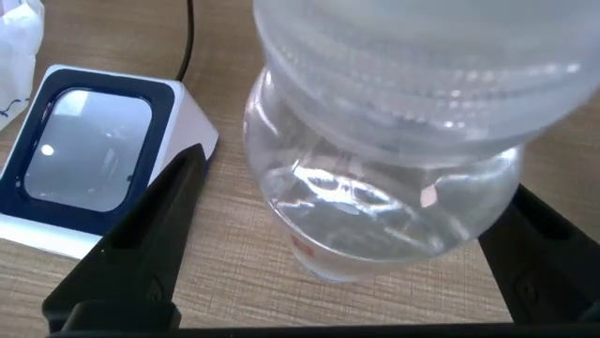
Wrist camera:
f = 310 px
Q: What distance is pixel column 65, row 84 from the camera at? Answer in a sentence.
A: It's roughly 181mm from the lens.
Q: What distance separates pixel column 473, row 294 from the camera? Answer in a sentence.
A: Its depth is about 187mm.
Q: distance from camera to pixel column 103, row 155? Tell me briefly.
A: 172mm.
